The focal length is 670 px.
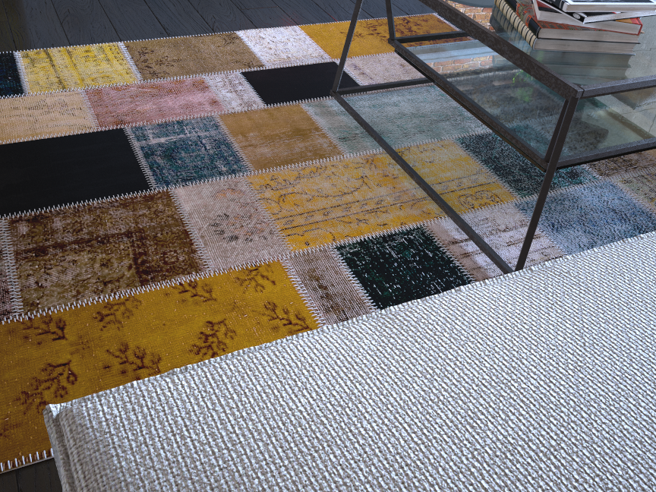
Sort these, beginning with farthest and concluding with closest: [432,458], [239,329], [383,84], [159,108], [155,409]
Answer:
[383,84], [159,108], [239,329], [155,409], [432,458]

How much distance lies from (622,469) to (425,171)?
1.13 metres

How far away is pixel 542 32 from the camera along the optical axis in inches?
48.3

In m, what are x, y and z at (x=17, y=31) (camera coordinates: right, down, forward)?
(-0.96, -0.66, 2.08)

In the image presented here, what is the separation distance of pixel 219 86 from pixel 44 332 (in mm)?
973

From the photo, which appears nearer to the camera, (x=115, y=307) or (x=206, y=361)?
(x=206, y=361)

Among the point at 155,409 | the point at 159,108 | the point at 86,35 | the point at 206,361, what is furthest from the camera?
the point at 86,35

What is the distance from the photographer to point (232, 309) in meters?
1.22

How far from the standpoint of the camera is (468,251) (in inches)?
55.3

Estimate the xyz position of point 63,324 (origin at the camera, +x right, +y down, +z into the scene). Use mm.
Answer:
(-450, 133, 1154)

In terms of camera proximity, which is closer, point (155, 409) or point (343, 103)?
point (155, 409)

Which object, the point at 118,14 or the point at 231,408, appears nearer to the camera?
the point at 231,408

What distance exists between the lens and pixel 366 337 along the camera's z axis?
0.72 meters

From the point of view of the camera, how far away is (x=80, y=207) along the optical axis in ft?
4.62

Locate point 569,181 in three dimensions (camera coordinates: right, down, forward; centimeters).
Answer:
(60, -16, 166)

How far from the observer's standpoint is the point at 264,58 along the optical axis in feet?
6.78

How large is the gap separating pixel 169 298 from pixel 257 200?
1.14 ft

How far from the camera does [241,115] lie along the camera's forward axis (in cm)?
178

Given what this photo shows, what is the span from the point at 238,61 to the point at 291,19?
434 mm

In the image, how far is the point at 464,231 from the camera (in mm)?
1430

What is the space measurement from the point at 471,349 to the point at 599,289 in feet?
0.69

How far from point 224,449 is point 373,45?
185 cm

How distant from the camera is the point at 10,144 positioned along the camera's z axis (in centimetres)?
157
